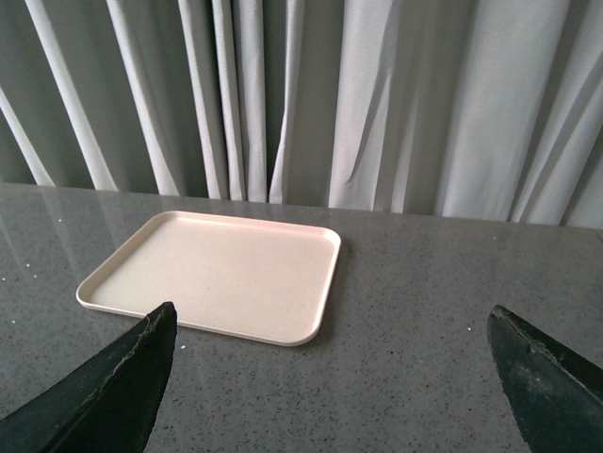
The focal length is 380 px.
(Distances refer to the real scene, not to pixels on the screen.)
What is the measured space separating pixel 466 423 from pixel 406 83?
1.336 ft

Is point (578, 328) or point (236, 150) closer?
point (578, 328)

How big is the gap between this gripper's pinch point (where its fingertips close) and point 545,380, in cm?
5.0

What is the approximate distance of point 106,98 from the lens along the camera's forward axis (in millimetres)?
641

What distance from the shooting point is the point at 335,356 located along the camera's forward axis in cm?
38.4

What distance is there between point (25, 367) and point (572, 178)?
71.4cm

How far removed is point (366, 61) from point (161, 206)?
16.50 inches

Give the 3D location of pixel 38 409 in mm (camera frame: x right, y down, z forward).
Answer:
(-44, 30, 62)

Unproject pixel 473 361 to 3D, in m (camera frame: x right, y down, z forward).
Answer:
(0.173, 0.132, 0.375)

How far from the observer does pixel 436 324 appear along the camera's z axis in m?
0.42

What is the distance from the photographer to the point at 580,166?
518 mm

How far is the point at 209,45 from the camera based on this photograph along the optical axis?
0.54 metres

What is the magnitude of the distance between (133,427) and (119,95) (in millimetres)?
680

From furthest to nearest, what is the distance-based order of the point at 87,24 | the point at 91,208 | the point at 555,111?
1. the point at 91,208
2. the point at 87,24
3. the point at 555,111

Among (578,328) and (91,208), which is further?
(91,208)

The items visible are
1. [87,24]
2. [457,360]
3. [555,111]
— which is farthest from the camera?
[87,24]

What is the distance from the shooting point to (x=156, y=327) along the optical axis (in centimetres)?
8.5

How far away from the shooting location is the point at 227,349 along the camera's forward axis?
39.2 cm

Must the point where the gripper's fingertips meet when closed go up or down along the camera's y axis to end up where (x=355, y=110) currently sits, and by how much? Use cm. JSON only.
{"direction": "up", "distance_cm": 19.1}

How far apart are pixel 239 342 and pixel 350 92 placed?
0.36 meters

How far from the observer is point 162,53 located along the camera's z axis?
57.8cm

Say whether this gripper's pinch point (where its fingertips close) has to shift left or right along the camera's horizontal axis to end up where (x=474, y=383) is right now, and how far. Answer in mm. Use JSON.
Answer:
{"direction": "right", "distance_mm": 156}

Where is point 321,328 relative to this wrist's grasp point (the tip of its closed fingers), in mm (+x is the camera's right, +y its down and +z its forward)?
(14, 86, 316)

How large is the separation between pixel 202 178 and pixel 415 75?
0.41m

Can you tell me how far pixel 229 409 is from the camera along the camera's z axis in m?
0.34

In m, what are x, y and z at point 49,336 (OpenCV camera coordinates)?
(-0.279, 0.117, 0.411)

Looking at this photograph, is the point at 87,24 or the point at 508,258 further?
the point at 87,24
